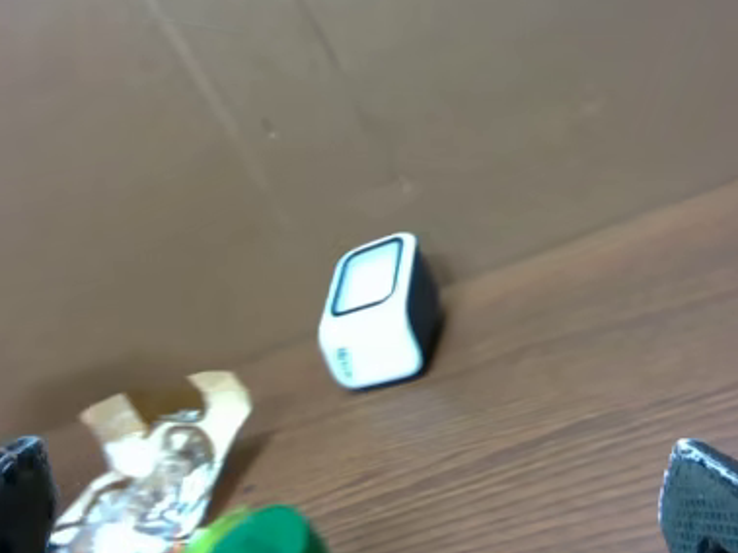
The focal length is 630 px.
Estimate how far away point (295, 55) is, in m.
0.614
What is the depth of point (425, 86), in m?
0.595
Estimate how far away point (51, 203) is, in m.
0.772
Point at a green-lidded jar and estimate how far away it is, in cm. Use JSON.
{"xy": [256, 552], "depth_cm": 31.1}
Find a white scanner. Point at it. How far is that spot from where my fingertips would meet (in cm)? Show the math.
Where the fingertips would meet: pixel (353, 472), depth ~ 9.5 cm
White scanner: pixel (376, 314), depth ~ 53.4 cm
Ahead = object depth - fingertip depth = 53.4 - 9.5 = 43.9 cm
Right of the fingertips ~ 1.9 cm
Down from the fingertips ~ 2.8 cm
Distance = sqrt(ahead**2 + right**2 + down**2) = sqrt(43.9**2 + 1.9**2 + 2.8**2) = 44.0 cm
